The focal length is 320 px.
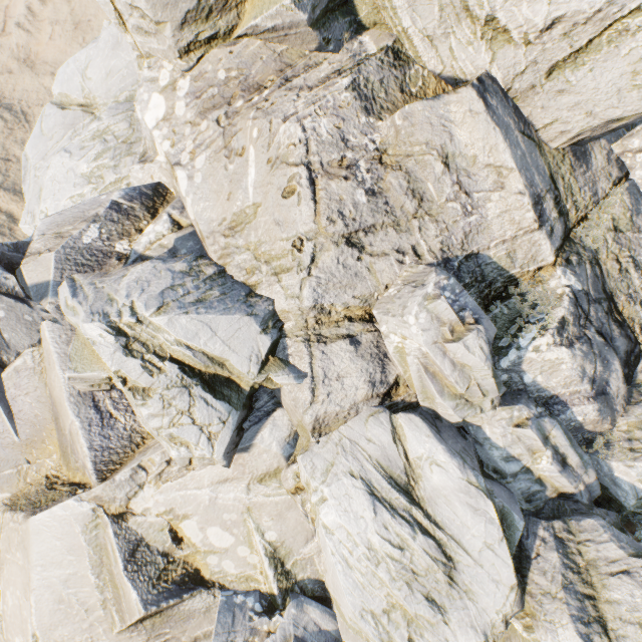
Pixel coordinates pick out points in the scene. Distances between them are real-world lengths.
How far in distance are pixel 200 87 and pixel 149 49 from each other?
82.1 inches

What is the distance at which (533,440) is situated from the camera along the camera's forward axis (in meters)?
8.53

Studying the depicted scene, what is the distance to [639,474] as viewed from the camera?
8680 millimetres

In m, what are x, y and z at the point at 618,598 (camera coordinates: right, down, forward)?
(6.60, 6.15, 7.12)

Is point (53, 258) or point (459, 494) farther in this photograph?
point (53, 258)

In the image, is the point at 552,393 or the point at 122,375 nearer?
the point at 122,375

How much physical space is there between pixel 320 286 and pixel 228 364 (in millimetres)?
3307

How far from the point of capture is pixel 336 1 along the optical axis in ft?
28.8

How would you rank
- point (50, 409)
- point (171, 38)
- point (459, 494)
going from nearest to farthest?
point (459, 494), point (171, 38), point (50, 409)

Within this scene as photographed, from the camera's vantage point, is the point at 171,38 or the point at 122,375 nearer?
the point at 122,375

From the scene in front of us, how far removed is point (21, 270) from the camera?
9.82 m

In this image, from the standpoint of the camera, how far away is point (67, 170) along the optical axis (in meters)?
13.9

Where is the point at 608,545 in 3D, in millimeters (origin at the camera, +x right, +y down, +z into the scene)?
(6799, 5304, 7594)

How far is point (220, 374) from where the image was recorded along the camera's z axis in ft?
29.2

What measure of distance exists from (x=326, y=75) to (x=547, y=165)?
6904 mm

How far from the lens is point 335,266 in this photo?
8.91 meters

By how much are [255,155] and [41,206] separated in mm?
11827

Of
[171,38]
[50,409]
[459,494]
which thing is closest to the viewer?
[459,494]

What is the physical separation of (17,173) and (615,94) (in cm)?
2763

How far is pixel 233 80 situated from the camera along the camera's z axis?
9578 millimetres

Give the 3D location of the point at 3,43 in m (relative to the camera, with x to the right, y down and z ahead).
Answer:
(-24.68, -21.56, 24.95)

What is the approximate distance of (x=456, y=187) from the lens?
891cm

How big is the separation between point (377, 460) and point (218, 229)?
805 centimetres
